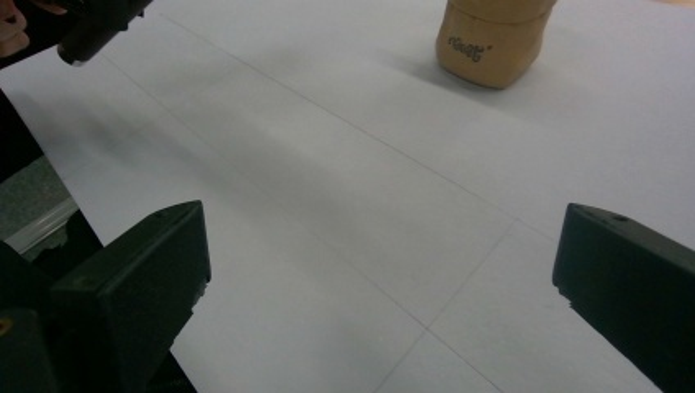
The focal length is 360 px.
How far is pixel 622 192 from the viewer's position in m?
0.227

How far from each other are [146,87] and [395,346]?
0.354 meters

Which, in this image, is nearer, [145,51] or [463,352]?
[463,352]

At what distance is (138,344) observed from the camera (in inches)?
2.45

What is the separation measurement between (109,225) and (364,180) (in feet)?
0.644

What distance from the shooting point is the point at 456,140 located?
27.2cm

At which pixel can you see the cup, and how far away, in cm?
(490, 41), 26.5 cm

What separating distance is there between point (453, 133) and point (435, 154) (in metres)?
0.026

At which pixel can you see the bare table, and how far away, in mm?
(353, 213), 245 mm

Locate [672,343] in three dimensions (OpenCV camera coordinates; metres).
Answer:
(0.060, 0.027, 0.066)

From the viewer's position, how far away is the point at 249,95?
1.113 ft

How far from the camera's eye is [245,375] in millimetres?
193

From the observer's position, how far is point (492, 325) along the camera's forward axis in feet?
0.629

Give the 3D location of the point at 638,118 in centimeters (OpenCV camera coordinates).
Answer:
(21.5, -5.7, 26.1)

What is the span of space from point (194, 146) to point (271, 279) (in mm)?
151

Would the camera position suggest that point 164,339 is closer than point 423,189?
Yes

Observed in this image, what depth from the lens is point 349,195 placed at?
255mm

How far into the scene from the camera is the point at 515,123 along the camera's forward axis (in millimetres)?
274

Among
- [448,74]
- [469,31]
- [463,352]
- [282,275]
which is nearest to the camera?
[463,352]
